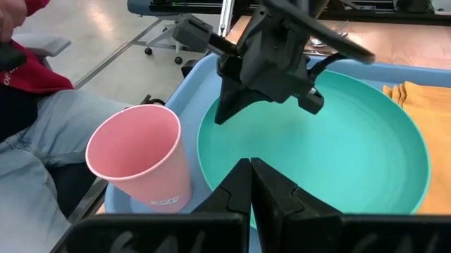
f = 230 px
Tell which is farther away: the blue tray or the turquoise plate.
The blue tray
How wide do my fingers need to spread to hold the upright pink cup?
About 98 mm
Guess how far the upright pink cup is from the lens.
About 239 mm
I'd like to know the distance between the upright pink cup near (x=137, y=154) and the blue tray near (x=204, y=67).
About 229 mm
